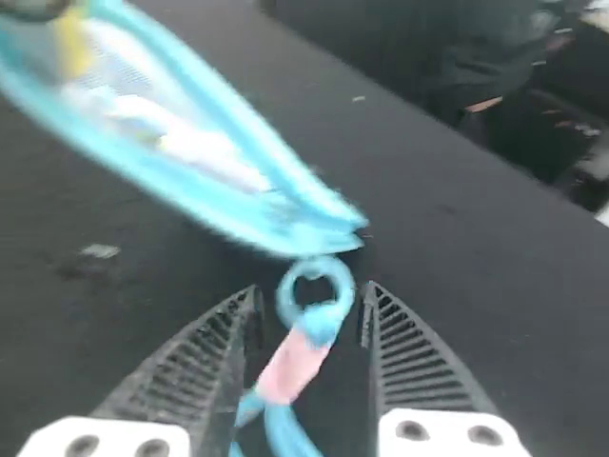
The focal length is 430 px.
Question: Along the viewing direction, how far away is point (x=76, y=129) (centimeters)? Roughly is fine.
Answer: 13 centimeters

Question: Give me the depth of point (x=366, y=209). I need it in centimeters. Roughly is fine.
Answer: 32 centimeters

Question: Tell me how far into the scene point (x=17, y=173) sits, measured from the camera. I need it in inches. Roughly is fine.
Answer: 11 inches

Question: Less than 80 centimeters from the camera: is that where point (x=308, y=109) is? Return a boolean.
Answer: true

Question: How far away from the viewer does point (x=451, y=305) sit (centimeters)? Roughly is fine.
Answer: 28 centimeters

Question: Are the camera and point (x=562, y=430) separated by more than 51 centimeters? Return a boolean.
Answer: false

